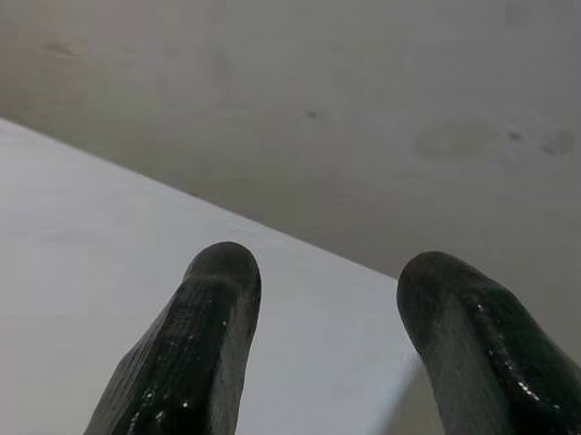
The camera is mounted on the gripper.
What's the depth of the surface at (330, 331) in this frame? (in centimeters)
approximately 31.4 cm
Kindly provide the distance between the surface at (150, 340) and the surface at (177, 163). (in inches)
approximately 31.2 in
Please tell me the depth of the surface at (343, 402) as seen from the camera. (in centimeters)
approximately 25.1 cm
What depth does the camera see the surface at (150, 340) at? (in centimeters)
approximately 6.5 cm
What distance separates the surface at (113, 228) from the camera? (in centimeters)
approximately 42.5 cm
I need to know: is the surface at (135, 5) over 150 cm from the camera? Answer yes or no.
no
